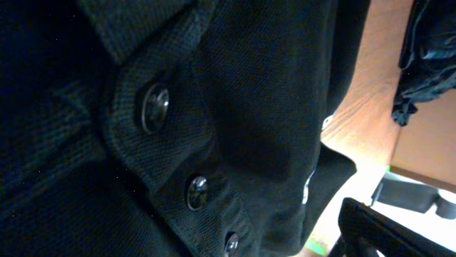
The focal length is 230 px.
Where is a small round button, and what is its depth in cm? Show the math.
Pixel: (197, 191)
Edge pixels: (197, 177), (197, 209)
Span in the image = 209 - 177 = 32 px
Actual span: about 1.1 cm
Distance = focal length * actual span / span in the image = 230 * 1.1 / 32 = 7.9 cm
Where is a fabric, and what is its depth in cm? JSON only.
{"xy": [251, 59], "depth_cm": 7.8}
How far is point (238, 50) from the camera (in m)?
0.075
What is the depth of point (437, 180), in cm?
70.7
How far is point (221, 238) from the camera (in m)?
0.090
